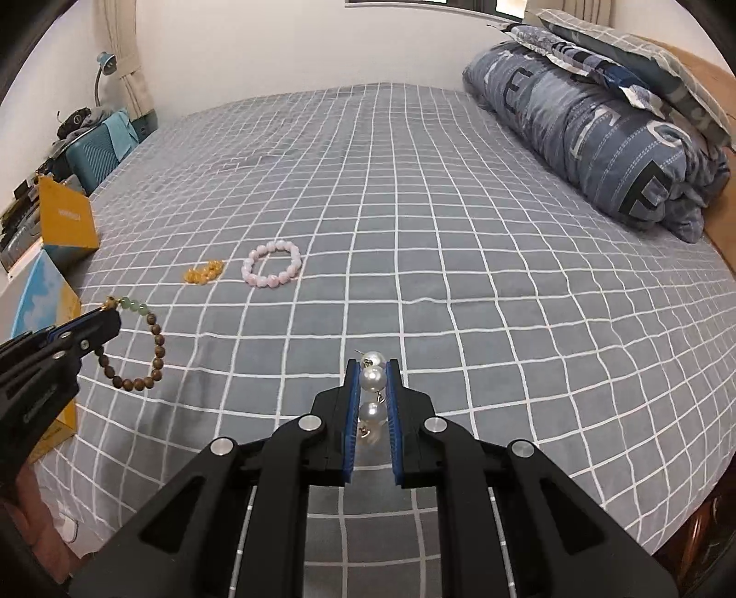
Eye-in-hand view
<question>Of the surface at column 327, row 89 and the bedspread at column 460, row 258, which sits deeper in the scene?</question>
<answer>The surface at column 327, row 89.</answer>
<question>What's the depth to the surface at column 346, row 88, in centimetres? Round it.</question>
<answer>86 centimetres.</answer>
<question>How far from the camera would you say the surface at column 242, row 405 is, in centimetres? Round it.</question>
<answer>19 centimetres.</answer>
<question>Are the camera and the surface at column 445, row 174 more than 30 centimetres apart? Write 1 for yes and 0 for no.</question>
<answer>1</answer>
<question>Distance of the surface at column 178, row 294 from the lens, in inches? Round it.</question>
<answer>11 inches.</answer>
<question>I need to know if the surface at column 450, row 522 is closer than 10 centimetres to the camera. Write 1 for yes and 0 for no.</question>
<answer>1</answer>
